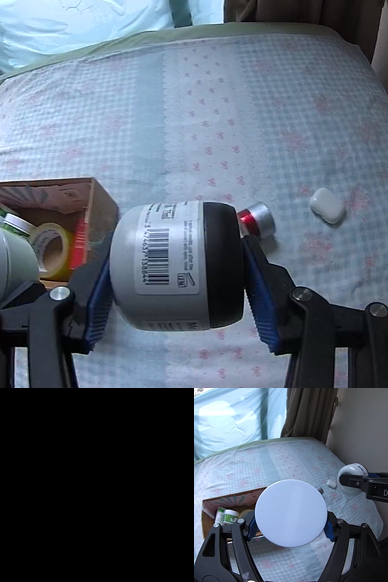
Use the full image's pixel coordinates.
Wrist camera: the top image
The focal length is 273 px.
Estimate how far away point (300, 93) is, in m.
0.512
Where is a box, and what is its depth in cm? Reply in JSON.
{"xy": [101, 202], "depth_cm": 39.5}
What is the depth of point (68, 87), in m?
0.647
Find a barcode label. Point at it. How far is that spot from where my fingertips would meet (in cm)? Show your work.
Where the fingertips would meet: pixel (181, 248), depth ≈ 12.9 cm
Barcode label: pixel (174, 264), depth ≈ 8.6 cm
Forward = object depth - fingertip depth = 8.6 - 12.9 = -4.3 cm
Right of the fingertips ≈ -0.3 cm
Down from the fingertips ≈ -0.7 cm
Total distance = √(forward² + right² + down²) = √((-4.3)² + (-0.3)² + (-0.7)²) = 4.4 cm
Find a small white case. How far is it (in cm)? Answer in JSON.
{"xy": [326, 206], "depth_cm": 37.9}
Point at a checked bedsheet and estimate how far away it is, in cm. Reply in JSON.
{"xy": [267, 113], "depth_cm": 50.1}
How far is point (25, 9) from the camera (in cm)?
81.9
